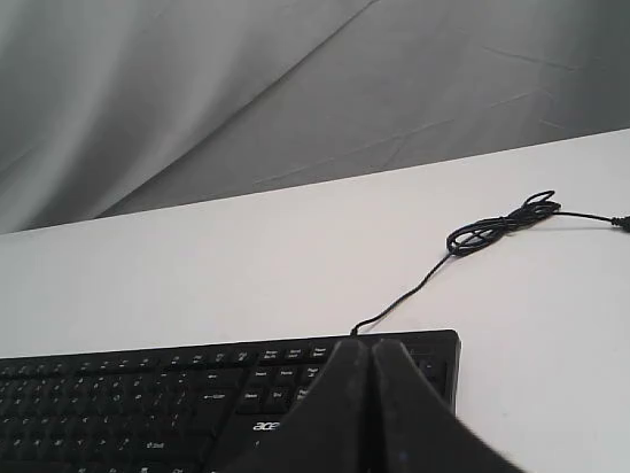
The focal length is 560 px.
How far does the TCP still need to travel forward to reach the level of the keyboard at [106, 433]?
The keyboard at [106, 433] is 22.2cm ahead.
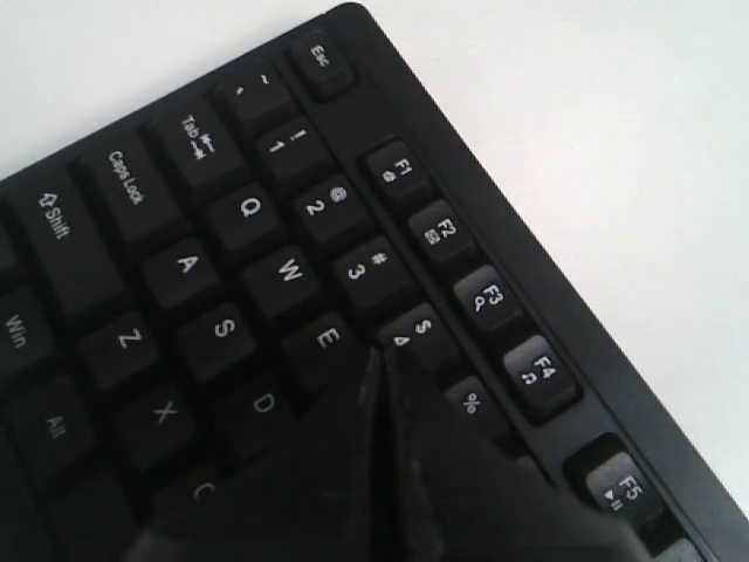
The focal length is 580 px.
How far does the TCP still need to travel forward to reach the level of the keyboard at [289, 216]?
The keyboard at [289, 216] is 3.4cm ahead.
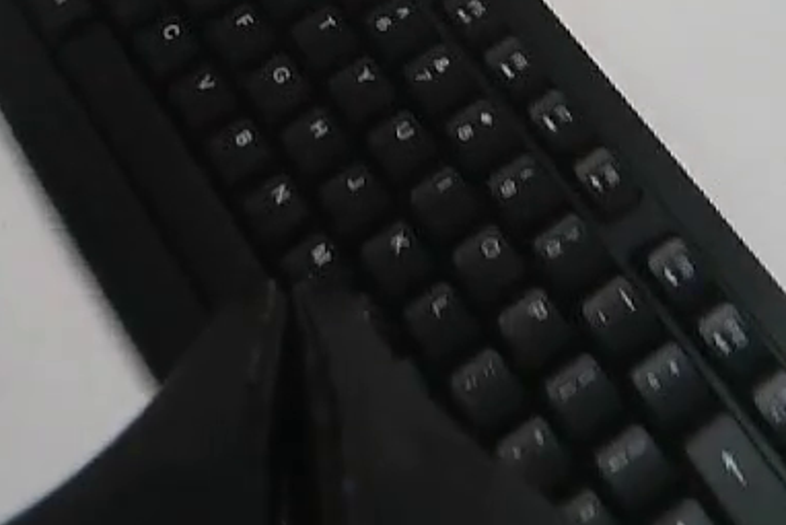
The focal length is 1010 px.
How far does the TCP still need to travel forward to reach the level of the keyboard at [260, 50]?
The keyboard at [260, 50] is 17.6cm ahead.
